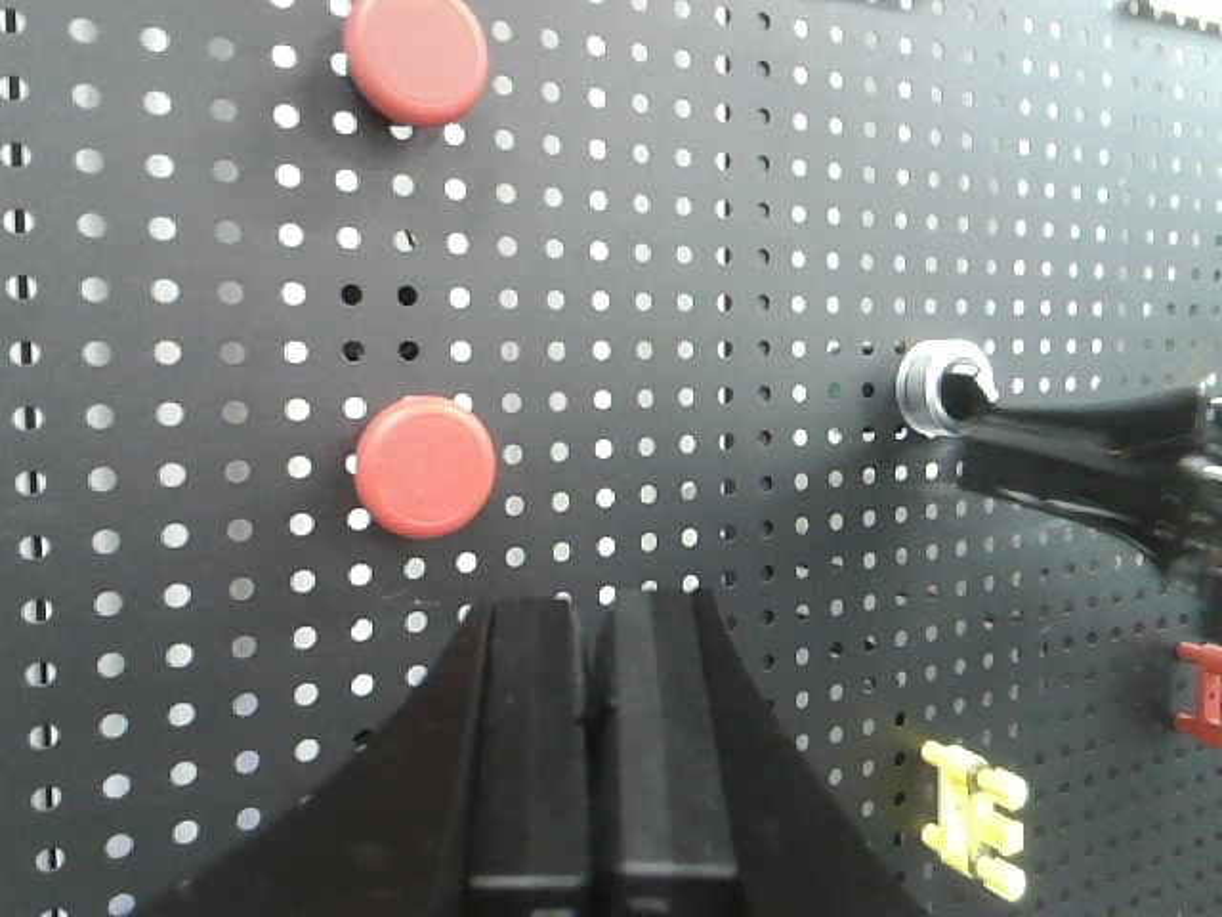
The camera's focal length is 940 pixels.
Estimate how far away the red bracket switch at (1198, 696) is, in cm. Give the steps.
Real size ≈ 4.5 cm
Edge pixels: (1198, 644), (1198, 740)
Size in the image = 740 − 644 = 96 px
Distance = focal length × real size ÷ size in the image = 940 × 4.5 ÷ 96 = 44.1 cm
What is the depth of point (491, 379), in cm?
28.9
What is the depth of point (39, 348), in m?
0.237
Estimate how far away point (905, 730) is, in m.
0.375
